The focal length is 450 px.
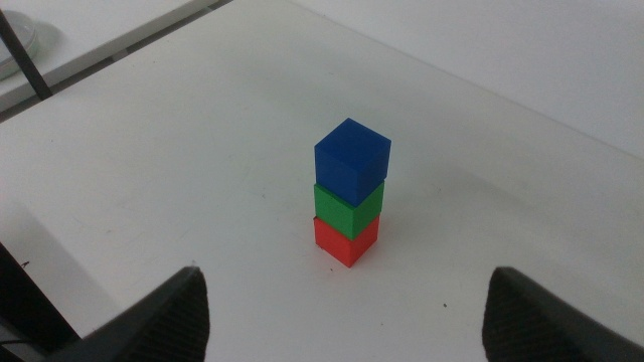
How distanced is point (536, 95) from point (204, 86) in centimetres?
47.7

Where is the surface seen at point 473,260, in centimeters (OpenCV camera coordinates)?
(16.4, 8.8, 49.7)

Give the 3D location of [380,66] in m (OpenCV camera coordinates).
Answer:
(0.092, -0.178, 0.715)

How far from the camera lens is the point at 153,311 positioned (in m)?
0.090

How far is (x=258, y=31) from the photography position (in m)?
0.779

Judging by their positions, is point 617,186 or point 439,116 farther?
point 439,116

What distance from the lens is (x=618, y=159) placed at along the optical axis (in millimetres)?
589

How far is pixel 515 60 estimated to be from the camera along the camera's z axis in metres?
0.624

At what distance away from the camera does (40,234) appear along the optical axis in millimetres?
527

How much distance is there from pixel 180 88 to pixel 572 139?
55.8cm

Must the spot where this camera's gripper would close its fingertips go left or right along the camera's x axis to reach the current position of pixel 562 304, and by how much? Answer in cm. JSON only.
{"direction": "right", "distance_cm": 4.3}

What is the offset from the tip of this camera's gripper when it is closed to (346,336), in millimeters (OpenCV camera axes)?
(17, 121, 326)

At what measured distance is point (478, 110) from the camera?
0.650 metres

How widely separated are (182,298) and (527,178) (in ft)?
1.816

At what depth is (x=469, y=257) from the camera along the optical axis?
500 millimetres

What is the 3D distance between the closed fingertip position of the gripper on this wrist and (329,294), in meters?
0.365

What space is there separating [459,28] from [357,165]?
38.3 cm

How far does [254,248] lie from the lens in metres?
0.509

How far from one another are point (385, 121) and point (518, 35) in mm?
202

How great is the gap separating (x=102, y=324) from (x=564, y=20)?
0.618 metres

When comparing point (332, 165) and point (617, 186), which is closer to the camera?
point (332, 165)

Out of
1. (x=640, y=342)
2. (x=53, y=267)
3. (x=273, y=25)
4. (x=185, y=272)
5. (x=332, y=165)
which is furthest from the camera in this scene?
(x=273, y=25)

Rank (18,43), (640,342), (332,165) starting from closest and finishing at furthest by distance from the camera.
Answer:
(332,165)
(640,342)
(18,43)

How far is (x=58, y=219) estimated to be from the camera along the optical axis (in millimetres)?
540

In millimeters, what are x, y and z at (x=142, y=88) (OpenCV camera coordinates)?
(-270, -137, 687)

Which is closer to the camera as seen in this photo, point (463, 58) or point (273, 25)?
point (463, 58)

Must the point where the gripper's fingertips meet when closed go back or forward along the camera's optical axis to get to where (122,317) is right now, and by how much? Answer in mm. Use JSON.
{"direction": "back", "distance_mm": 30}
